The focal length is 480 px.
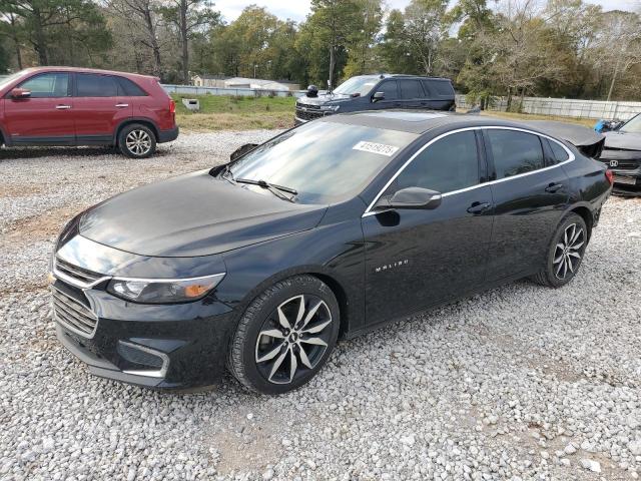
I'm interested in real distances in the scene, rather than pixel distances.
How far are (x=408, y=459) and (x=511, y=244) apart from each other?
2.18 metres

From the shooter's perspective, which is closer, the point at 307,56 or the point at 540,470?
the point at 540,470

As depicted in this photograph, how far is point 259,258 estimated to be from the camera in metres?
2.66

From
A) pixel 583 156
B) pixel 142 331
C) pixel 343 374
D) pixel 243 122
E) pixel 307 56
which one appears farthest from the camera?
pixel 307 56

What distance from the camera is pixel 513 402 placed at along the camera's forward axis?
302 cm

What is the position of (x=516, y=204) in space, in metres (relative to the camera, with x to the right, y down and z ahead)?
(1.61, -0.29, 3.97)

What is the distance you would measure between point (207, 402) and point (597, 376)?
8.67ft

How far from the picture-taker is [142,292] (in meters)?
2.50

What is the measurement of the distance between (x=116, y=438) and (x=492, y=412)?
2144 mm

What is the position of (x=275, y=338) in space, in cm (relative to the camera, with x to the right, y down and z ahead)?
(-26, 57, 279)

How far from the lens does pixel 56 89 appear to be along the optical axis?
9000 mm

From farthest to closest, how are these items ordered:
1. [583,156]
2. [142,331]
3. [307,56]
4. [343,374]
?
[307,56], [583,156], [343,374], [142,331]

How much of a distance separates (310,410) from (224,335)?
2.36 feet

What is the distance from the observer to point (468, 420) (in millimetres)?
2848

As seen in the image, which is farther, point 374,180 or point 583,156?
point 583,156

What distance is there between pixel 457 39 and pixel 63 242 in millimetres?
60684

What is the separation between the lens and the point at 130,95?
9.63 metres

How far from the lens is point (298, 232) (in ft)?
9.34

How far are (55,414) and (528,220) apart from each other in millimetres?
3719

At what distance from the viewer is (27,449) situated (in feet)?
7.97

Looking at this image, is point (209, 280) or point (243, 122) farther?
point (243, 122)

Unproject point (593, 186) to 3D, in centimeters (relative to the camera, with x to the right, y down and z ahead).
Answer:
(268, -53, 473)

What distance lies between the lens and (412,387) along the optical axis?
3.10 meters
